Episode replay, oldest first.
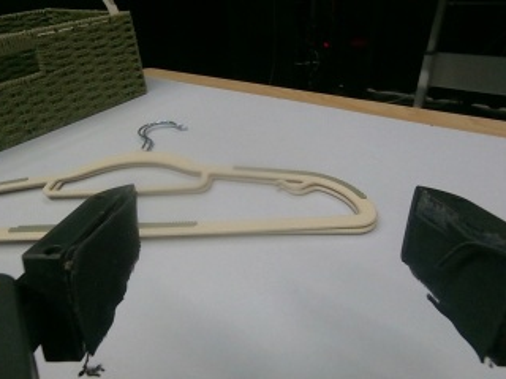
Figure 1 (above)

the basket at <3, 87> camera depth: 38 cm.
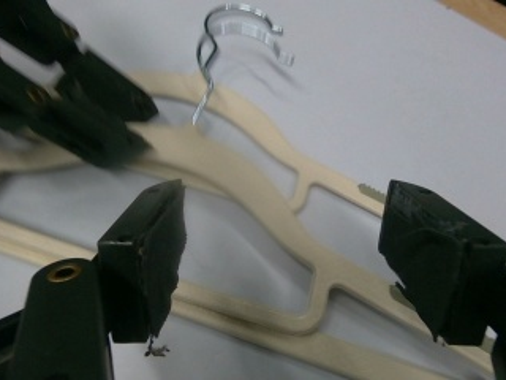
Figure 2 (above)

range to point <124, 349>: 12 cm.
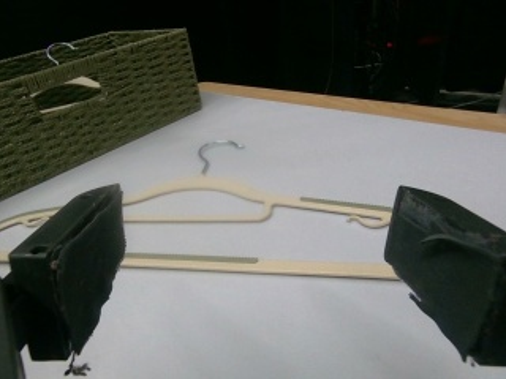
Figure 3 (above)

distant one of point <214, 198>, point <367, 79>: Point <367, 79>.
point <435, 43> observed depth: 157 cm.
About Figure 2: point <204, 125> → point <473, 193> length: 14 cm.
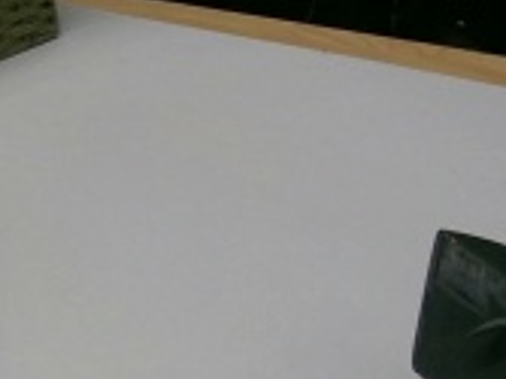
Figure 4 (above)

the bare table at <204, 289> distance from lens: 26 cm.
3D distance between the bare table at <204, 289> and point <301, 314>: 4 cm.
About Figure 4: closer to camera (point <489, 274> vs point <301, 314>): Point <489, 274>.
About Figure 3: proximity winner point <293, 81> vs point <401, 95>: Point <293, 81>.
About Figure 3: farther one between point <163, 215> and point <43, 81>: Point <43, 81>.
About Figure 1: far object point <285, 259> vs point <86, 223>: Point <285, 259>.
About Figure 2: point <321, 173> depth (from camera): 17 cm.
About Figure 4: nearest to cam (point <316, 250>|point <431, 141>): Point <316, 250>.
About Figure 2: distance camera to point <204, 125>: 19 cm.
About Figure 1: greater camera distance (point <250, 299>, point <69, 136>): Point <69, 136>.
